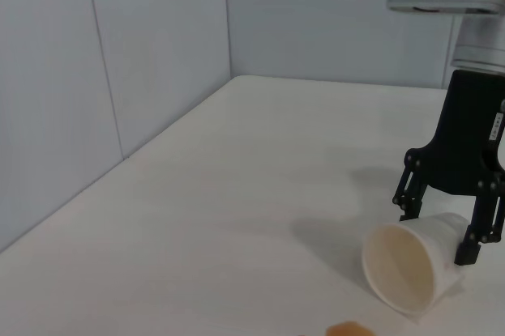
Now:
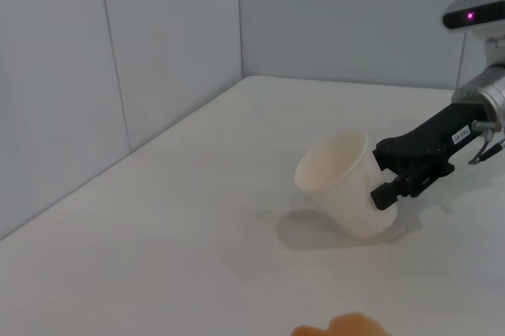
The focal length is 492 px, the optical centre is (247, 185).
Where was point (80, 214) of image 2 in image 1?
[76, 224]
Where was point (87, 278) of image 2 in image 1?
[87, 291]
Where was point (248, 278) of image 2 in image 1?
[245, 288]
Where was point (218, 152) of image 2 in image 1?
[210, 157]
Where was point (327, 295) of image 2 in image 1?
[322, 304]
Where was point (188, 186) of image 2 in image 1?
[182, 193]
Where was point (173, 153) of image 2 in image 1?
[165, 158]
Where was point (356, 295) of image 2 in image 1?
[350, 304]
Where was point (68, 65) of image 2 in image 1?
[60, 76]
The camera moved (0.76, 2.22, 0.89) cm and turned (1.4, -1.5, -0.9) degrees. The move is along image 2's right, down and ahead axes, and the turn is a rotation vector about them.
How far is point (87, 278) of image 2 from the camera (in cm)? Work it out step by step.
In image 1: (87, 291)
Lens distortion: small
Corrected for the turn = (87, 291) rotated by (-1.4, 1.5, 0.9) degrees = (99, 300)
Shift in y = 300 - 278 = 22 px
Pixels from centre = 300 - 185 = 115 px
Depth = (focal length * move down - pixels from centre * move ahead) / shift = (492 * 2.22 - 115 * 0.89) / 22 = (1092.24 - 102.35) / 22 = 989.89 / 22 = 45.0 cm
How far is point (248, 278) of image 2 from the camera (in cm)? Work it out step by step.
In image 1: (245, 288)
Lens distortion: small
Corrected for the turn = (245, 288) rotated by (-1.4, 1.5, 0.9) degrees = (256, 301)
Shift in y = 301 - 278 = 23 px
Pixels from centre = 301 - 185 = 116 px
Depth = (focal length * move down - pixels from centre * move ahead) / shift = (492 * 2.22 - 116 * 0.89) / 23 = (1092.24 - 103.24) / 23 = 989 / 23 = 43.0 cm
